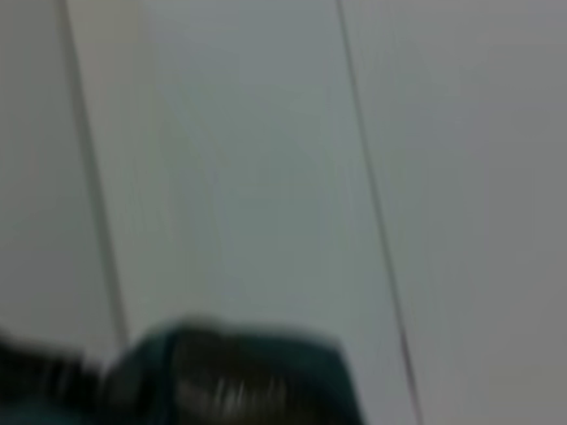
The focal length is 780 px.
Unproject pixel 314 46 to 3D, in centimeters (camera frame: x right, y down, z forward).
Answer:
(2.5, -13.6, 64.9)

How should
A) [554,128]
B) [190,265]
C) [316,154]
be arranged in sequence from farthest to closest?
[190,265], [316,154], [554,128]

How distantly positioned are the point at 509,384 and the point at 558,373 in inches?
1.69

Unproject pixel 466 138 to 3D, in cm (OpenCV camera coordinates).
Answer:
(11.8, -4.8, 52.0)

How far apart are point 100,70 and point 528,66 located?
866 millimetres

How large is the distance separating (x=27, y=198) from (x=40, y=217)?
4.0 cm

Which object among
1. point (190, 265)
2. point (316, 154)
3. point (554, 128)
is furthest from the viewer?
point (190, 265)

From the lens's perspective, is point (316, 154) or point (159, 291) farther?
point (159, 291)

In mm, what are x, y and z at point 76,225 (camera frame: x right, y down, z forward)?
(-367, 23, 1380)

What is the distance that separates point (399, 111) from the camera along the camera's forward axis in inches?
22.40

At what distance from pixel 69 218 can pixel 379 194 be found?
89.5 cm

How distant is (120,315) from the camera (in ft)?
4.57

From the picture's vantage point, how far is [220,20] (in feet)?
2.58

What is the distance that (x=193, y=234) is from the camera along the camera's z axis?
0.95 meters

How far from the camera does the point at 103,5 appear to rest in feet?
3.72

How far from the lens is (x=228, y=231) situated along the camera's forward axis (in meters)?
0.85

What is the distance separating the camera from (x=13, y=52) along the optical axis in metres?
1.37

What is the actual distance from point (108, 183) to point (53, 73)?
0.26 meters

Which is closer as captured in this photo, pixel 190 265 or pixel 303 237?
pixel 303 237

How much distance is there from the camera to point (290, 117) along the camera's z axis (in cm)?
69.6

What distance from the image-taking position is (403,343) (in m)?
0.61

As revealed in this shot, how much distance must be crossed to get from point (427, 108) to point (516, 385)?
19.3 cm
